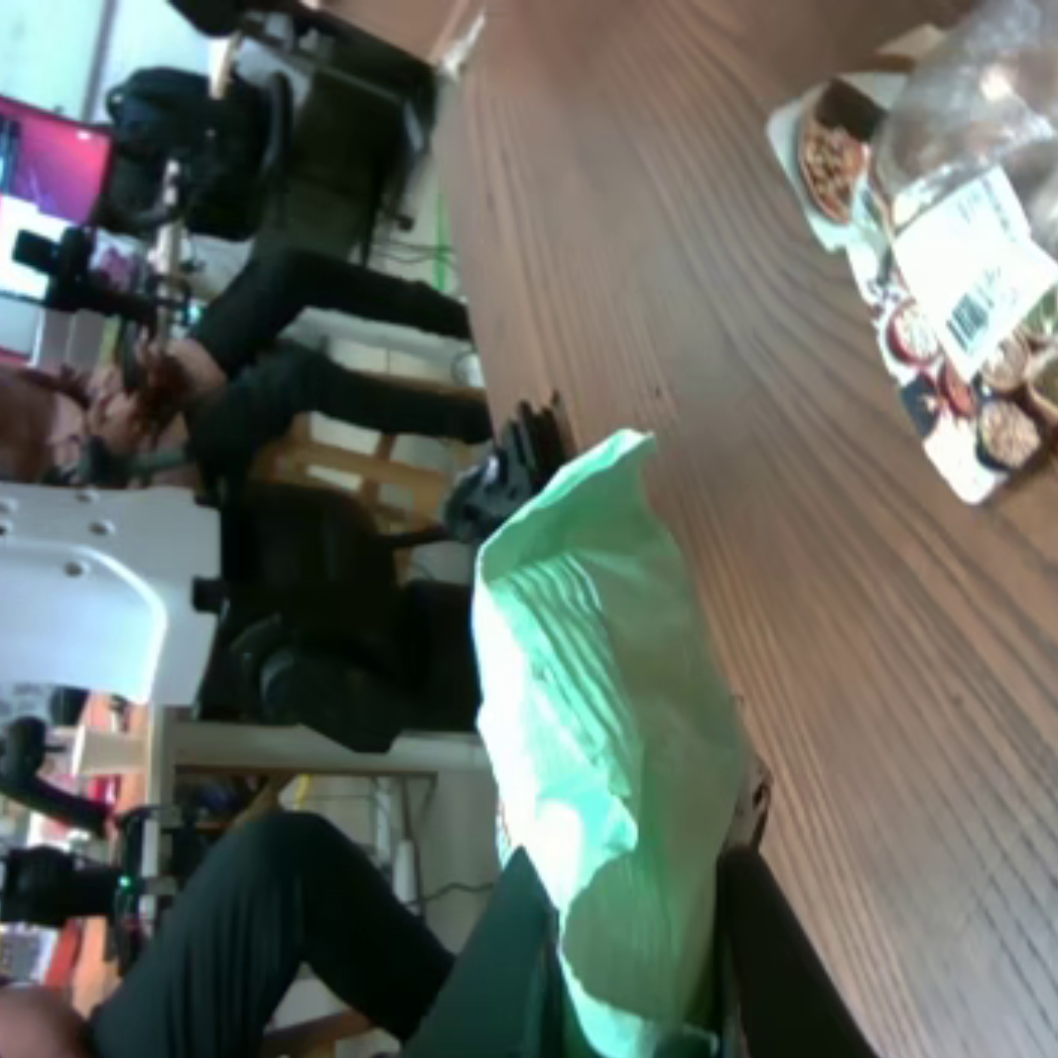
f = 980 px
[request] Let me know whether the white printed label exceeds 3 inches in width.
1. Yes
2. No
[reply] 2
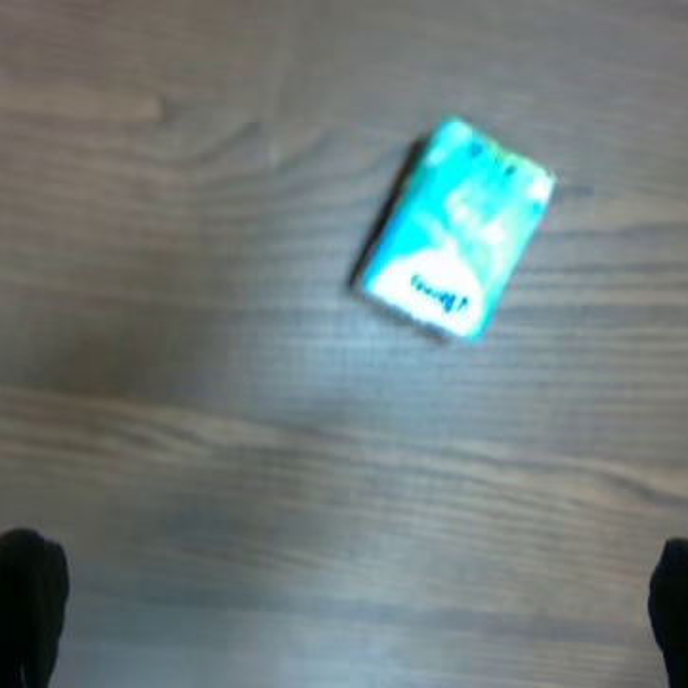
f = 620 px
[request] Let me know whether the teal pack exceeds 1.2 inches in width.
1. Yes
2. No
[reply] 1
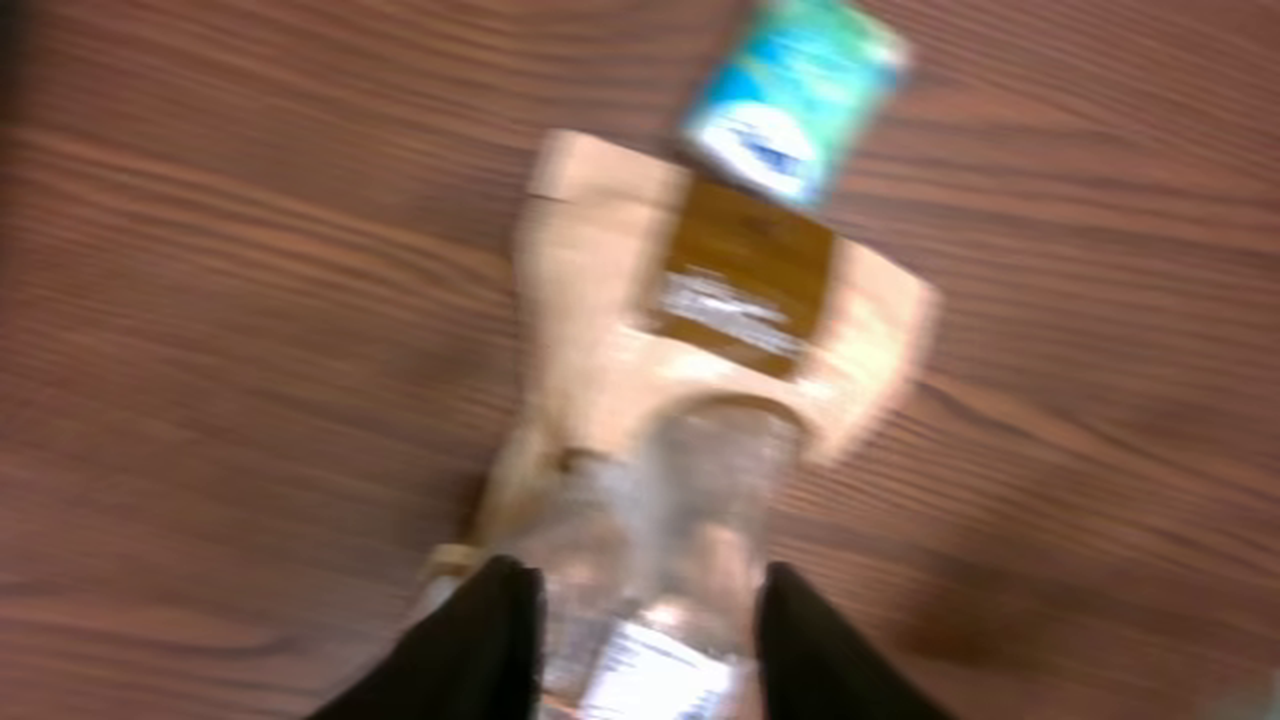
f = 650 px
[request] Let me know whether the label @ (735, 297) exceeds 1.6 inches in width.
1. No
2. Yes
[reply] 2
